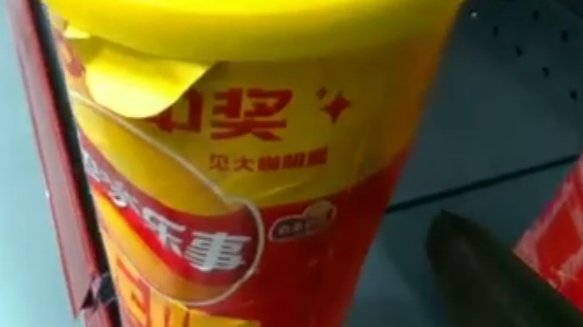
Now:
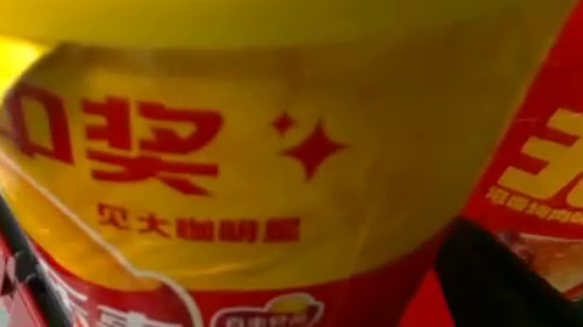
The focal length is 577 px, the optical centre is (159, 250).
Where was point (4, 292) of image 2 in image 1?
[85, 306]
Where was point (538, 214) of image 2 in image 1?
out of view
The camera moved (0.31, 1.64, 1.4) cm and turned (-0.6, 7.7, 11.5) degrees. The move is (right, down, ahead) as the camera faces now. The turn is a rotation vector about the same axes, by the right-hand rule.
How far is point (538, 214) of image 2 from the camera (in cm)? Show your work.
Match in image 1: out of view, so can't triangulate
Estimated depth ≈ 13.9 cm
